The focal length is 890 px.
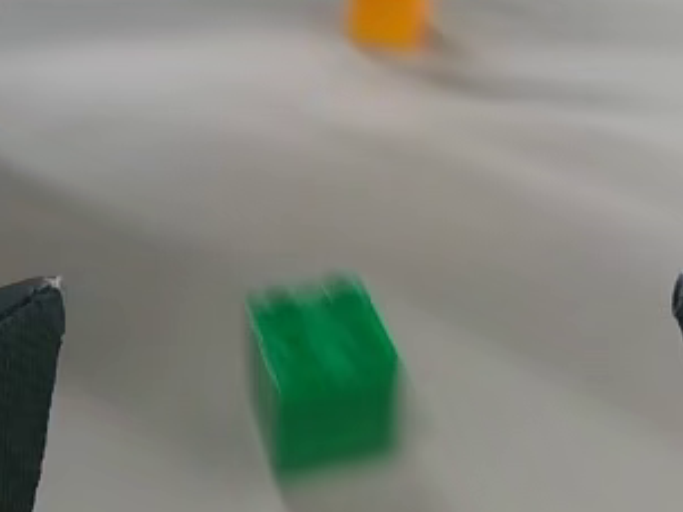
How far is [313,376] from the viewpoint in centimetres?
20.9

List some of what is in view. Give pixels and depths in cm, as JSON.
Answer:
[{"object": "green cube", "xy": [322, 373], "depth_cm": 21.0}]

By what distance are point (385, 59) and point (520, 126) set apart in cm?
7.0

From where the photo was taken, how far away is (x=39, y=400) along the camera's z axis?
0.092 m

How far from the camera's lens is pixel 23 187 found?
309 mm

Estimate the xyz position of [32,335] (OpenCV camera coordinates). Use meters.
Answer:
(-0.032, 0.008, 0.090)

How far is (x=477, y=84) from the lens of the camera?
370 mm

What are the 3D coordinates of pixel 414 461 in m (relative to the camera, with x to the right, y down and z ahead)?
(0.018, 0.052, 0.228)

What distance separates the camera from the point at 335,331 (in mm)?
218

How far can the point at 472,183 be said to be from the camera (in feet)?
1.044

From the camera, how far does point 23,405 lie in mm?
87

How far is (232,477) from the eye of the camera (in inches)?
8.72
